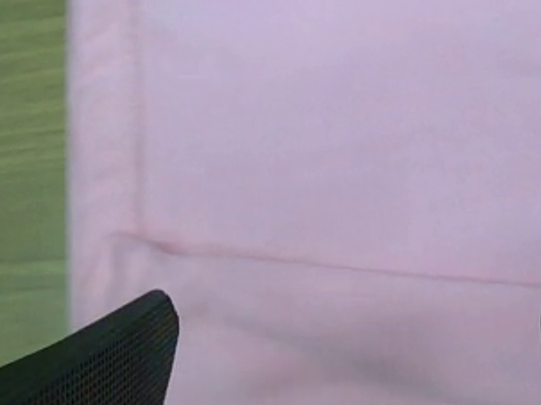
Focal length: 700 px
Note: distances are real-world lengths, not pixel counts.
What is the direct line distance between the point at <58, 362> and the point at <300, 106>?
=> About 0.164 metres.
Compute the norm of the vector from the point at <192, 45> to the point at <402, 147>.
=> Close to 0.086 metres.
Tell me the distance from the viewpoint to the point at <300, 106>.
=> Depth: 0.257 metres.
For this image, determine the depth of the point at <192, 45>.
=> Close to 0.268 metres.
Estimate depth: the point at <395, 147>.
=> 0.248 metres or so.
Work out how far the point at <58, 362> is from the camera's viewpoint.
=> Around 0.109 metres.
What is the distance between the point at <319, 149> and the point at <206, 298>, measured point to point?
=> 0.066 metres or so.
